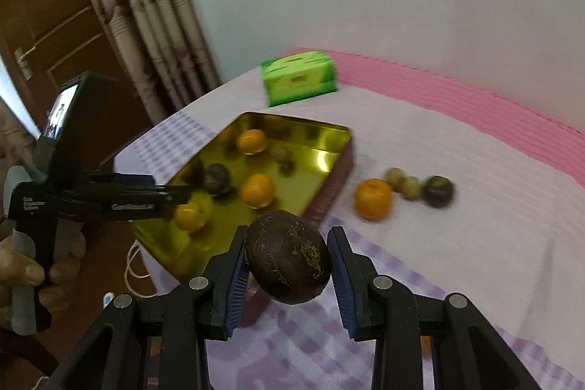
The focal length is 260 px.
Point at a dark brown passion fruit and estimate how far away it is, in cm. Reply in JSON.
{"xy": [287, 257], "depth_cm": 9.2}
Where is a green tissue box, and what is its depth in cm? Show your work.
Pixel: (299, 82)
Edge pixels: (263, 85), (335, 67)
Size in the image = √((335 − 263)² + (85 − 67)²) = 74 px
True size ≈ 13.2 cm
Depth = focal length × true size / size in the image = 260 × 13.2 / 74 = 46.4 cm
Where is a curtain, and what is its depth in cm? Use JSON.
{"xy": [144, 7], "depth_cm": 86.7}
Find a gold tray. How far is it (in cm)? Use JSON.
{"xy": [317, 125], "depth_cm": 32.0}
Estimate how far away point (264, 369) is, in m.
0.166
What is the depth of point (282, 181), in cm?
32.3
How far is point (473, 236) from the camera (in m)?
0.207
